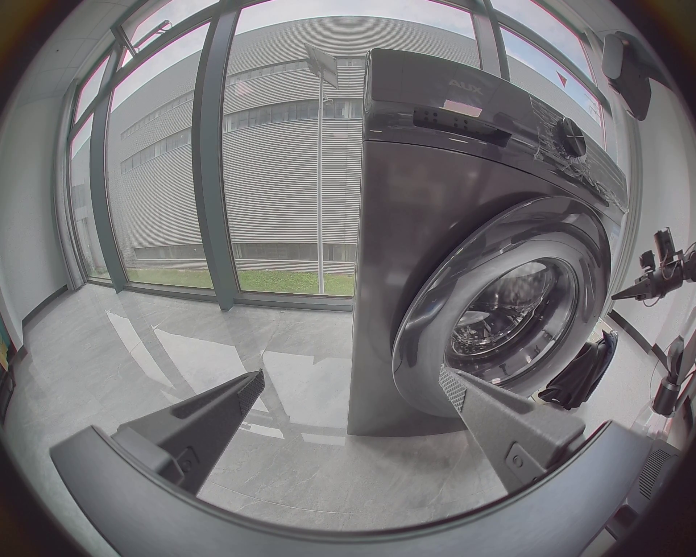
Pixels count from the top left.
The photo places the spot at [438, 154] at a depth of 16.8 cm.
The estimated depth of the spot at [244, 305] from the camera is 111.2 cm.
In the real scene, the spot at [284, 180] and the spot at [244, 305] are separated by 79.1 cm, point to point.
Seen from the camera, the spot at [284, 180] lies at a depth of 87.1 cm.
